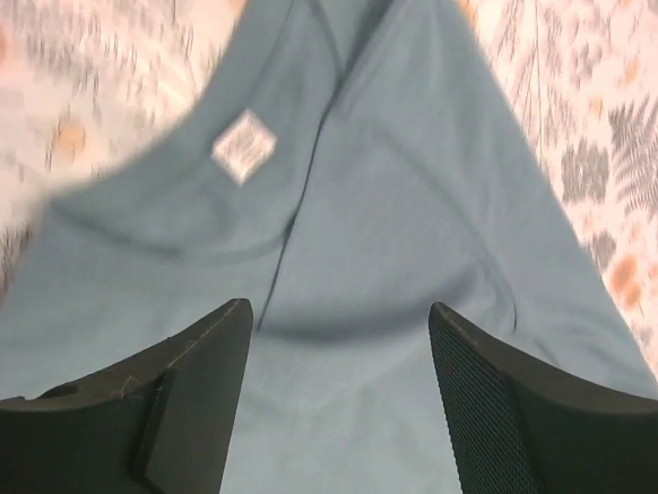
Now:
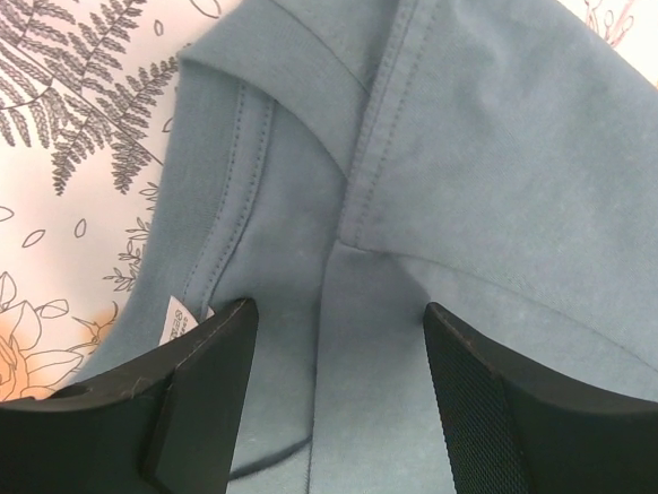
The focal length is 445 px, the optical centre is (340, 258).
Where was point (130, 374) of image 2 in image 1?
on the gripper
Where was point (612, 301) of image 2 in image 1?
[371, 84]
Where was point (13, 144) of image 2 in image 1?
out of view
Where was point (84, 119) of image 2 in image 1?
out of view
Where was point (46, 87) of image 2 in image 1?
out of view
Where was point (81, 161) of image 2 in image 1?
out of view
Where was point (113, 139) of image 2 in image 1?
out of view
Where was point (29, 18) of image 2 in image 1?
out of view
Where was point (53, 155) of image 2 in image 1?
out of view
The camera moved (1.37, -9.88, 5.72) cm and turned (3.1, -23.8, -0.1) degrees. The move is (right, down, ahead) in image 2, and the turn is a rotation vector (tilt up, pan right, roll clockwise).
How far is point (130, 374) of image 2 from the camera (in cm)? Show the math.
Match in image 1: it moves with the camera, so can't triangulate
Depth by eye: about 8.3 cm
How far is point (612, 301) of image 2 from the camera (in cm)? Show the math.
Match in image 1: (371, 84)
Lens distortion: small
With the camera's turn undone = (371, 84) rotated by (-3.1, 23.8, 0.1) degrees = (572, 92)
Parallax in y = 92 - 301 = -209 px
Pixels from centre = 92 - 258 = -166 px
Depth = (focal length * move down - pixels from centre * move ahead) / parallax = (445 * (-9.88) - (-166) * 5.72) / (-209) = (-4396.6 - (-949.52)) / (-209) = -3447.08 / (-209) = 16.5 cm
